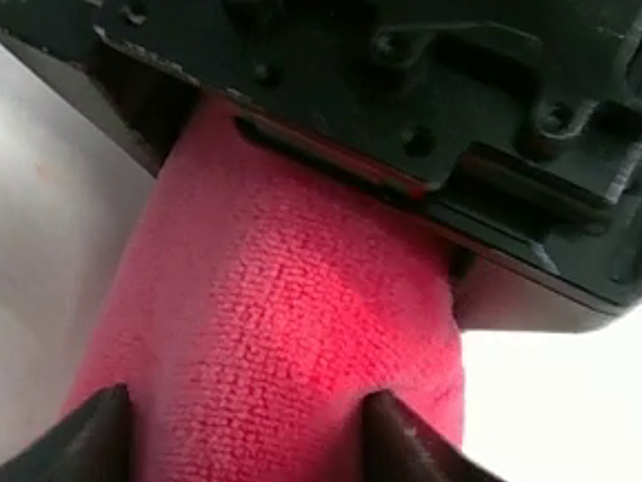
Are the camera and pixel x=578, y=423 separated by more than 300 mm? Write 1 for yes and 0 for no.
0

What's the 3D distance pixel x=321, y=103 to pixel x=558, y=398? Reply in plain English.
In the real scene, pixel x=321, y=103 and pixel x=558, y=398 are separated by 165 mm, point to point.

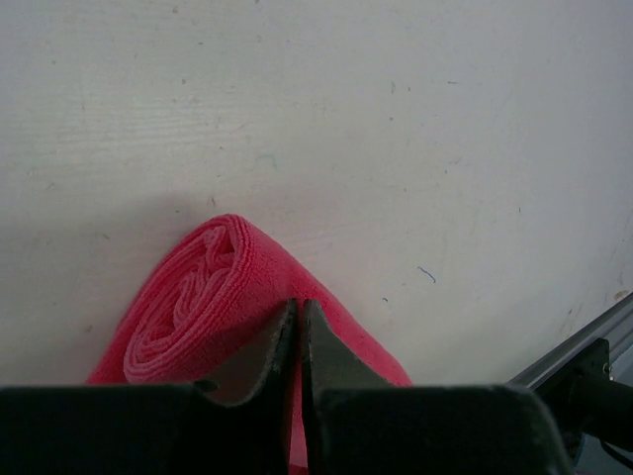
Are the camera and pixel x=77, y=231 separated by more than 300 mm? Write 1 for yes and 0 for no.
0

What's the 3D distance pixel x=267, y=303 to pixel x=71, y=192? Reply in plain English.
In the real scene, pixel x=267, y=303 and pixel x=71, y=192 are separated by 96 mm, point to point.

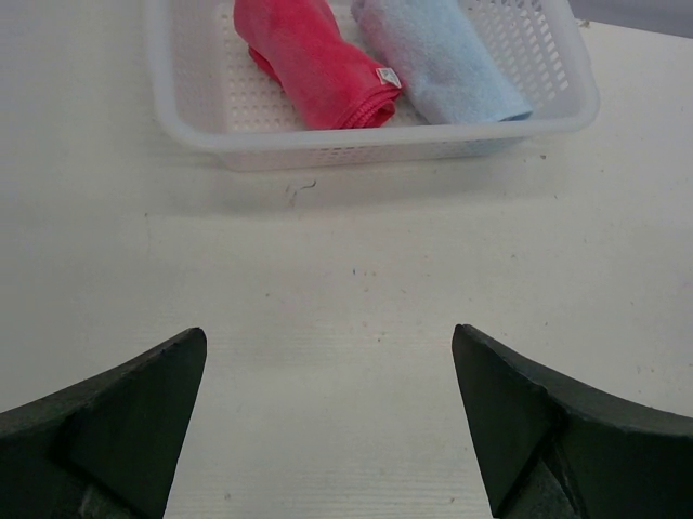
Are the camera and pixel x=616, y=68 separated by more than 300 mm? Write 1 for yes and 0 for no.
1

What's the 3D distance pixel x=362, y=447 to pixel x=504, y=476? Reply in plain English.
In the real scene, pixel x=362, y=447 and pixel x=504, y=476 are separated by 252 mm, point to point.

